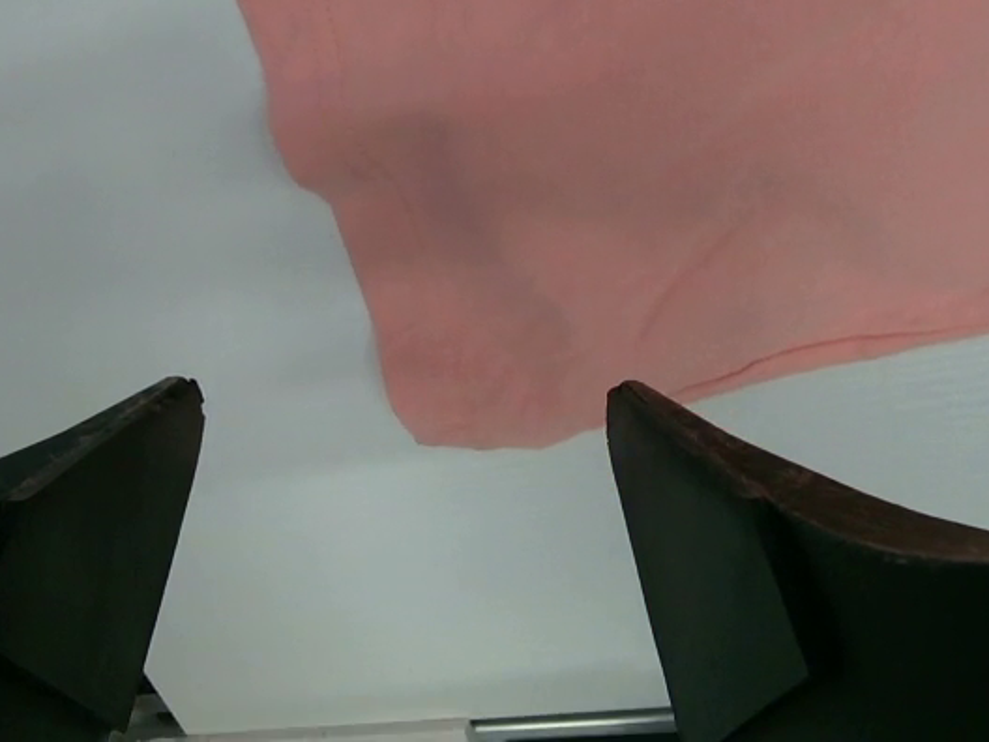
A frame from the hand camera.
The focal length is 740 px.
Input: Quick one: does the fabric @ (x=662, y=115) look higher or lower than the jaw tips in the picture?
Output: higher
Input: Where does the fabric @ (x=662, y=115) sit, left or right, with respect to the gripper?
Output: right
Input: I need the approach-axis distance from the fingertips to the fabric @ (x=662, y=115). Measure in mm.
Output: 76
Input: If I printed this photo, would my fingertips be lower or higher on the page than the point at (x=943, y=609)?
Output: higher
